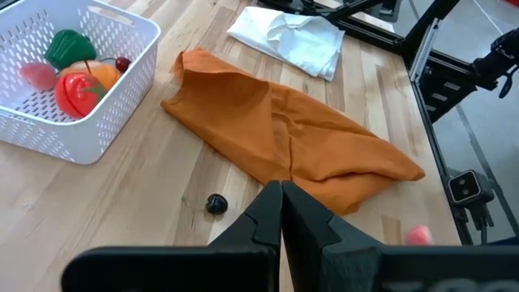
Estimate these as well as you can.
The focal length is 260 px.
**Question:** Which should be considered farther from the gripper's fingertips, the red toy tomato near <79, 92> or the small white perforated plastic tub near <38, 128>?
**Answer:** red toy tomato

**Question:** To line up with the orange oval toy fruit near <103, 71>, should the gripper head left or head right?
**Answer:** left

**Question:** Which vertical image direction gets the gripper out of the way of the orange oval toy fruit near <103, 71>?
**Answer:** down

